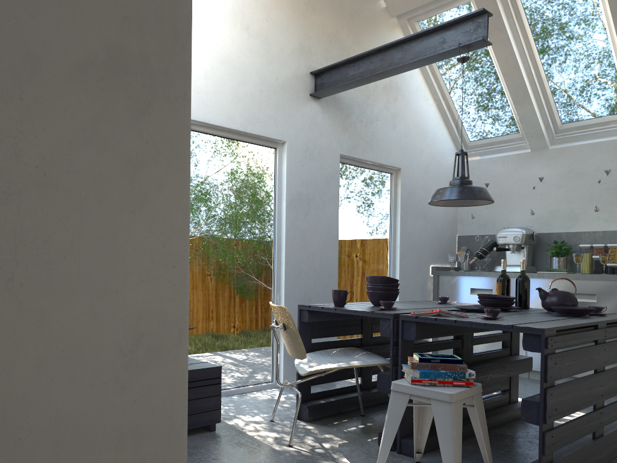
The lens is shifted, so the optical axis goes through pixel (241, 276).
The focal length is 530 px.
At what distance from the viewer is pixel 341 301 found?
3453mm

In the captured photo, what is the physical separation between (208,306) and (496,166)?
3.93m

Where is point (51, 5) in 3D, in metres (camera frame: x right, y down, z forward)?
(-0.53, -0.76, 1.49)

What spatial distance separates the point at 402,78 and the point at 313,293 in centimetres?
260

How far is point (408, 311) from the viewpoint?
3.26 m

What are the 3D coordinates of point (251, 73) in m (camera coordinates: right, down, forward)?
(0.08, -1.64, 4.27)

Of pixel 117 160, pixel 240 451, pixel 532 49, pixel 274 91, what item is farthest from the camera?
pixel 532 49

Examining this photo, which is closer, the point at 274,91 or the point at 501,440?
the point at 501,440

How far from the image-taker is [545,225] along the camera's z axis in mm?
5569

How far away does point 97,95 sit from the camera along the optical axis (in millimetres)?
1578

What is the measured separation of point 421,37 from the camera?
153 inches

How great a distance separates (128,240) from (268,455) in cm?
175

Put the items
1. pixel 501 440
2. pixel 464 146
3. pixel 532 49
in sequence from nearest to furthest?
pixel 501 440 → pixel 532 49 → pixel 464 146

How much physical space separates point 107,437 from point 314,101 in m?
3.89

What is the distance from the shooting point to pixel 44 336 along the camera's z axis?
58.9 inches

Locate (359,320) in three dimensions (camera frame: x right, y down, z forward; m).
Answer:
(0.88, 0.34, 4.02)

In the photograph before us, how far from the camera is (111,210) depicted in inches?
63.5

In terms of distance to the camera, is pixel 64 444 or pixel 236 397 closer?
pixel 64 444

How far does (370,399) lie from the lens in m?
3.97

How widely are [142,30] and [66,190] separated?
1.91 ft

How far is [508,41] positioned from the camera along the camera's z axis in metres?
4.96

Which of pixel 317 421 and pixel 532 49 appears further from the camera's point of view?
pixel 532 49

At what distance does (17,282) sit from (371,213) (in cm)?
446
